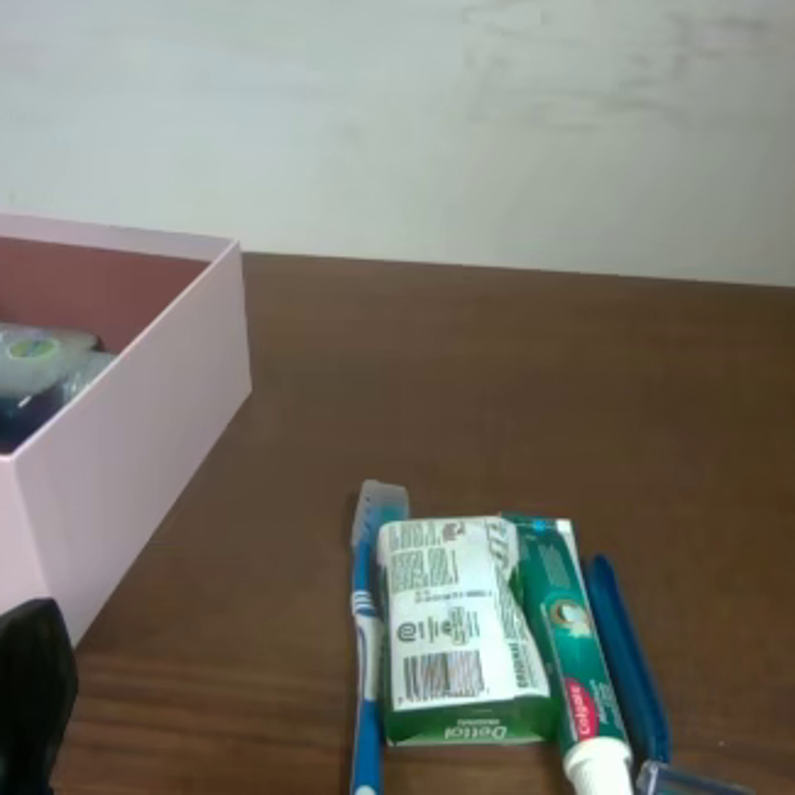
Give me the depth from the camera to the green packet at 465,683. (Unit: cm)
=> 25.3
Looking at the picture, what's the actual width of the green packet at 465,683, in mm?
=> 49
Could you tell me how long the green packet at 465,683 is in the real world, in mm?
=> 83
